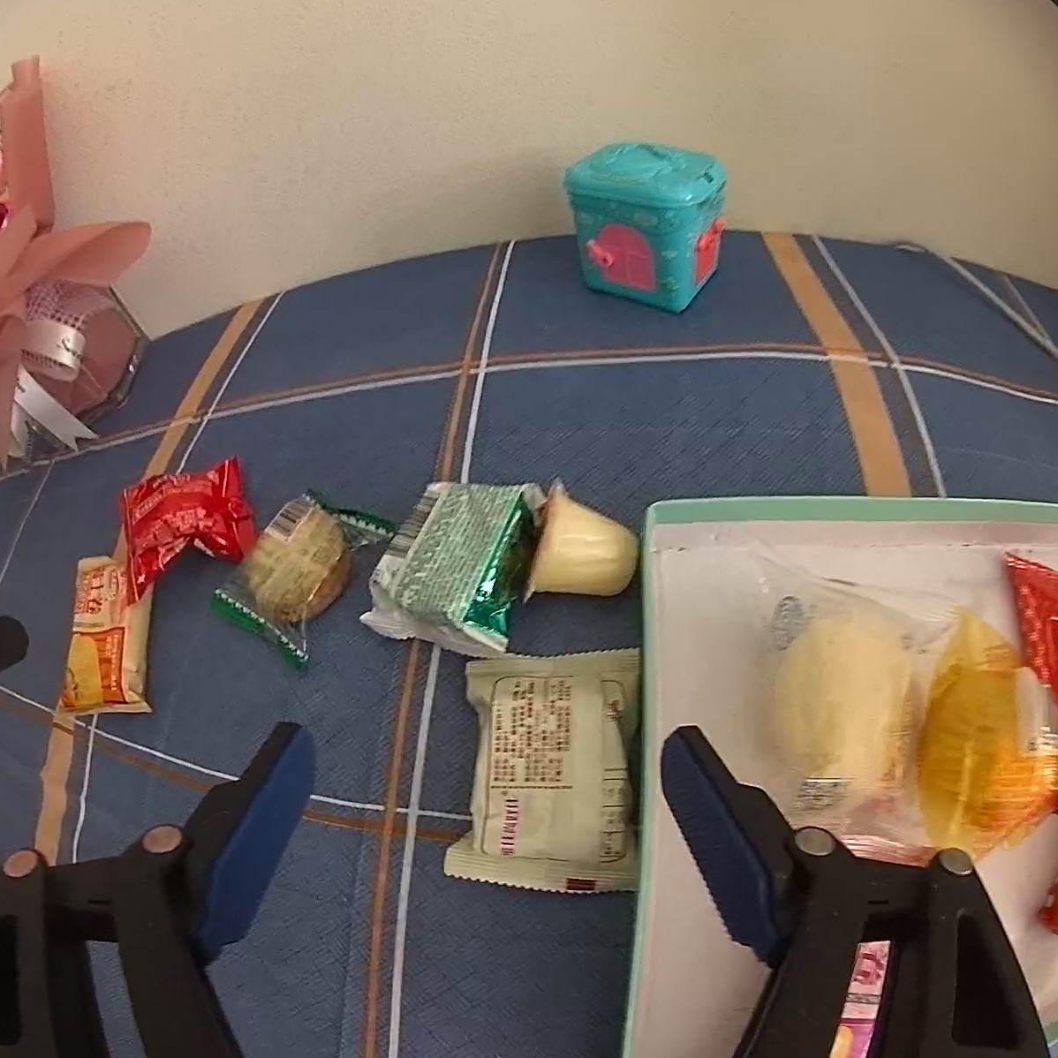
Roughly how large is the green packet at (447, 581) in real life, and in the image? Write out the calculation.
Real size ≈ 6.4 cm
Endpoints: (433, 641), (471, 484)
Size in the image = √((471 - 433)² + (641 - 484)²) = 162 px
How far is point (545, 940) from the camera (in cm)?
15.7
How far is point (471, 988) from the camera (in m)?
0.154
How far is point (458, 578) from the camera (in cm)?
19.0
